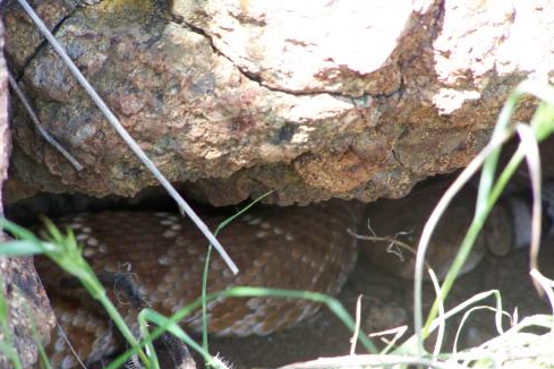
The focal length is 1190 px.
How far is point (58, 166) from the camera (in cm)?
52.7
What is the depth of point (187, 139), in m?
0.514
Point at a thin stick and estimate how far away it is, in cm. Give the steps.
Pixel: (41, 126)
Edges: (7, 73), (77, 170)
Span in the image = √((77 - 7)² + (170 - 73)²) = 120 px
Actual span ≈ 5.2 cm
Depth = focal length · actual span / span in the image = 1190 · 5.2 / 120 = 51.6 cm
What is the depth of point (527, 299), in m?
0.705
